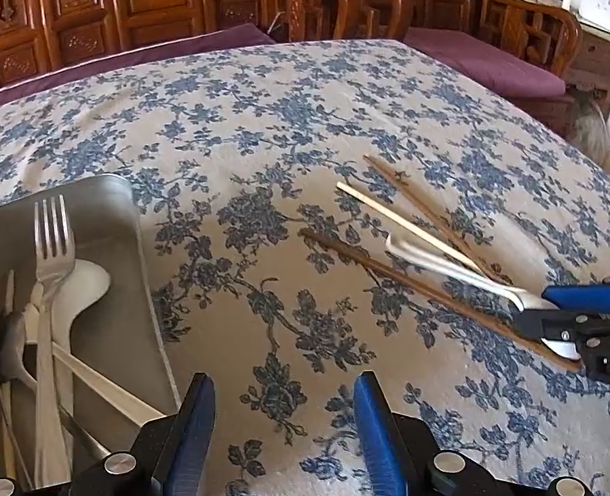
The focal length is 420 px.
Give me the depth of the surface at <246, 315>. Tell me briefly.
Estimated at 239 millimeters.
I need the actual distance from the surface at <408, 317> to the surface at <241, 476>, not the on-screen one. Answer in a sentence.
They're about 133 millimeters apart.
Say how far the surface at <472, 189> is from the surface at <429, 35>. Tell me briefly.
Just about 1088 millimeters.
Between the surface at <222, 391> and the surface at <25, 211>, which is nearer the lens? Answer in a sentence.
It's the surface at <222, 391>.
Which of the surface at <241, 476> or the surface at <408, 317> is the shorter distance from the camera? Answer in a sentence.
It looks like the surface at <241, 476> is nearer.
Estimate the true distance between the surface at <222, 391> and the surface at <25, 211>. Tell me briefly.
Somewhere around 182 millimeters.
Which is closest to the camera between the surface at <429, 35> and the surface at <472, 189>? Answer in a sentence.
The surface at <472, 189> is closer.
